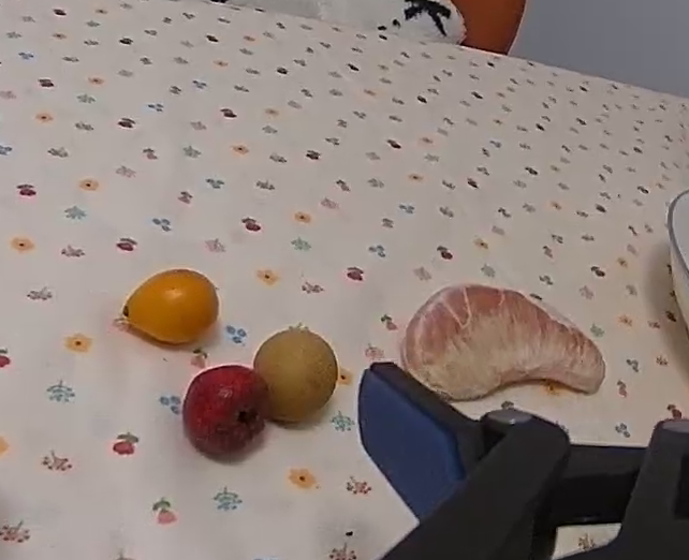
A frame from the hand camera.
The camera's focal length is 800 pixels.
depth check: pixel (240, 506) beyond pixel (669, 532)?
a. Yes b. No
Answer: a.
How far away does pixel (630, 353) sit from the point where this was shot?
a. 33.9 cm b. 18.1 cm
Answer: a.
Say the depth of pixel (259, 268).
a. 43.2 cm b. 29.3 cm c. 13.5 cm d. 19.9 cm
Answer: b.
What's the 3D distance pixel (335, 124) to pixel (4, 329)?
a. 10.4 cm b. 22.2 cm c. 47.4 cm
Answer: b.
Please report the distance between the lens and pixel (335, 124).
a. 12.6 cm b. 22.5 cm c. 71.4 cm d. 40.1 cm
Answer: d.
